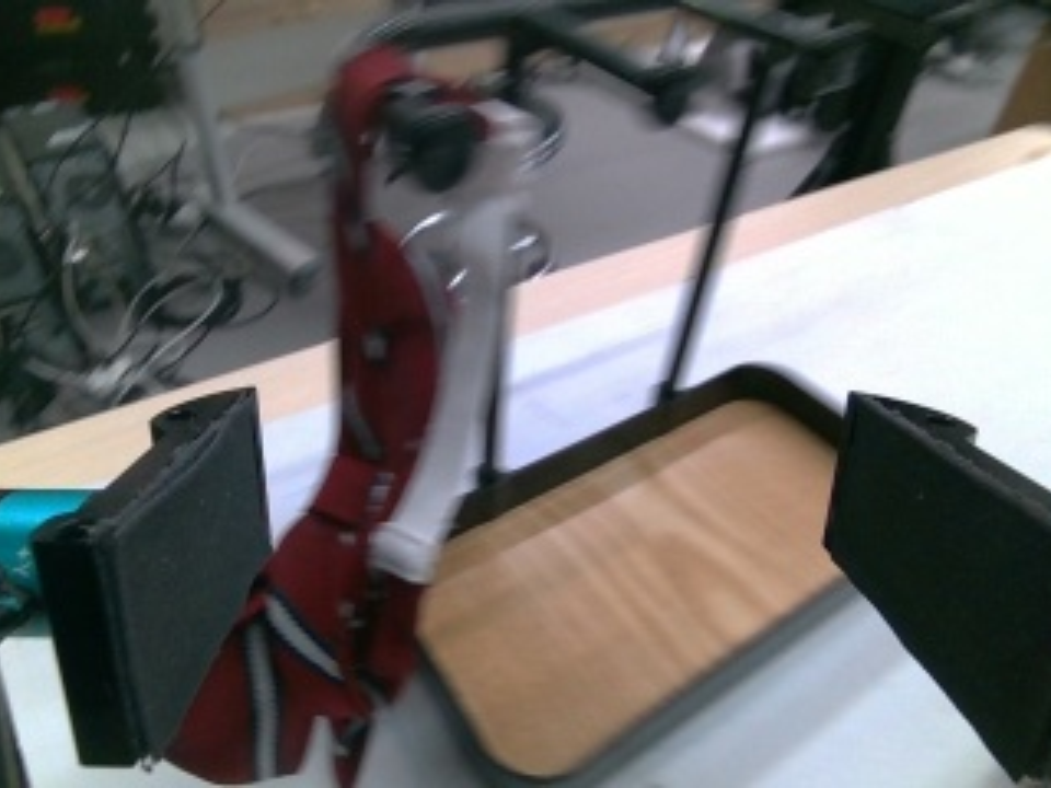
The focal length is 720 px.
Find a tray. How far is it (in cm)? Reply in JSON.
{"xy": [638, 569], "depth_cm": 26.0}
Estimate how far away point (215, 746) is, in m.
0.15
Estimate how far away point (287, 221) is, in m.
1.81
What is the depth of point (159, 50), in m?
2.29
